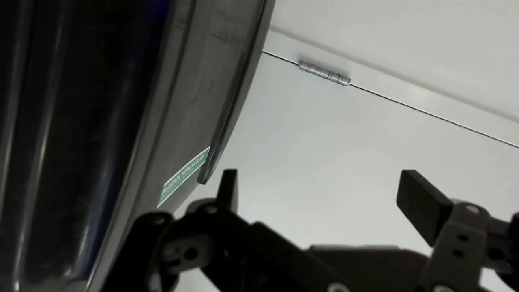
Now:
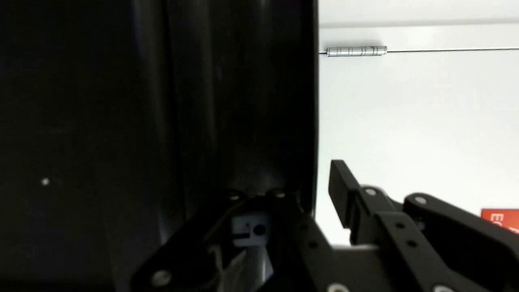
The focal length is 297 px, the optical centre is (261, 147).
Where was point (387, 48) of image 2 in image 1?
[351, 81]
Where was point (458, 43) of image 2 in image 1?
[411, 100]
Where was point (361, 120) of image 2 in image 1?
[307, 135]
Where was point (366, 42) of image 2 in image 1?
[336, 69]
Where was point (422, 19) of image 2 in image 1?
[388, 68]
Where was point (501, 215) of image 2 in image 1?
hidden
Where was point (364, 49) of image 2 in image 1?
[331, 74]
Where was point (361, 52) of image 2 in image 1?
[328, 75]
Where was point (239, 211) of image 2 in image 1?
on the gripper
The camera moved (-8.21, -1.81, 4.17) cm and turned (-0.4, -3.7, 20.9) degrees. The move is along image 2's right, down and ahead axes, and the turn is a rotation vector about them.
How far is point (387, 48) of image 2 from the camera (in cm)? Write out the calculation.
Same point in image 1: (351, 81)
Lens distortion: small
Without the rotation = (351, 81) rotated by (0.4, 3.7, -20.9) degrees = (341, 46)
Shift in x = 341 - 387 = -46 px
Pixels from centre = 341 - 261 = 80 px
Depth = (focal length * move right - pixels from centre * move ahead) / shift = (297 * (-8.21) - 80 * 4.17) / (-46) = (-2438.37 - 333.6) / (-46) = -2771.97 / (-46) = 60.3 cm
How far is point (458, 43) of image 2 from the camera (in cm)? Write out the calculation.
Same point in image 1: (411, 100)
Lens distortion: small
Without the rotation = (411, 100) rotated by (0.4, 3.7, -20.9) degrees = (407, 41)
Shift in x = 407 - 458 = -51 px
Pixels from centre = 407 - 261 = 146 px
Depth = (focal length * move right - pixels from centre * move ahead) / shift = (297 * (-8.21) - 146 * 4.17) / (-51) = (-2438.37 - 608.82) / (-51) = -3047.19 / (-51) = 59.7 cm
